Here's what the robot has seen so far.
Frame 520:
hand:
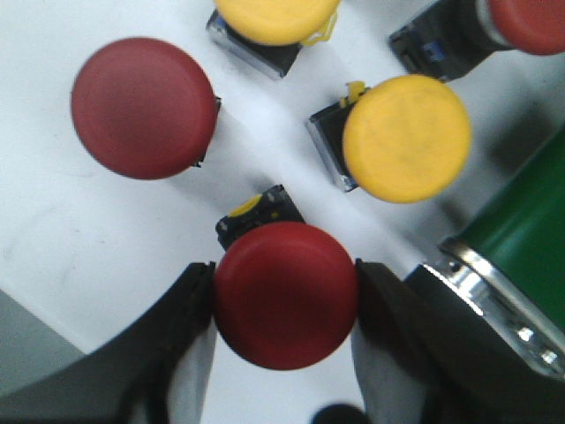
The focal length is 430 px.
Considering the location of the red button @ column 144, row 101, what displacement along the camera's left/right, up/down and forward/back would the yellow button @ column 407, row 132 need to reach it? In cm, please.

left by 7.5, up by 0.7 and back by 1.0

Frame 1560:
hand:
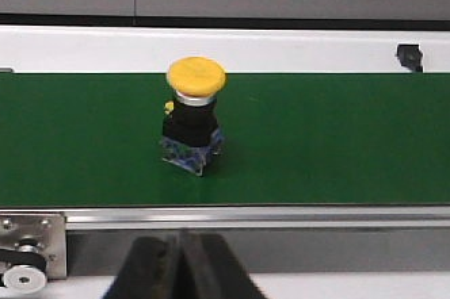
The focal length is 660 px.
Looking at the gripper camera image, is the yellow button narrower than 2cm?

nope

